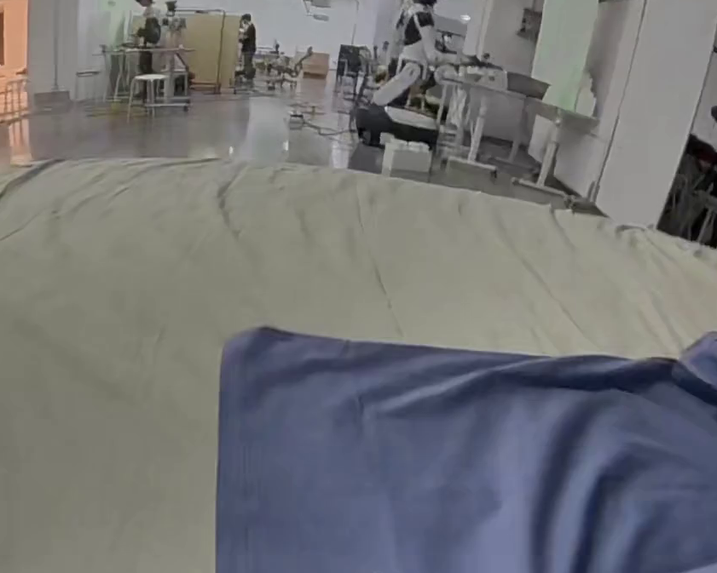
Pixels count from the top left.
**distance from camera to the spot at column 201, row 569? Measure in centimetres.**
19.8cm

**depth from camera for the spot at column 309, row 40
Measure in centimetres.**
696.8cm

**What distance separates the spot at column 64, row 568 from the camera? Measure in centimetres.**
18.0cm

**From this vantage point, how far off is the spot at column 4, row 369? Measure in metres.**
0.304m

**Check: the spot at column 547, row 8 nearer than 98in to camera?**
No

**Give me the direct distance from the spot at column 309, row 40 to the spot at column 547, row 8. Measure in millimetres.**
4006mm

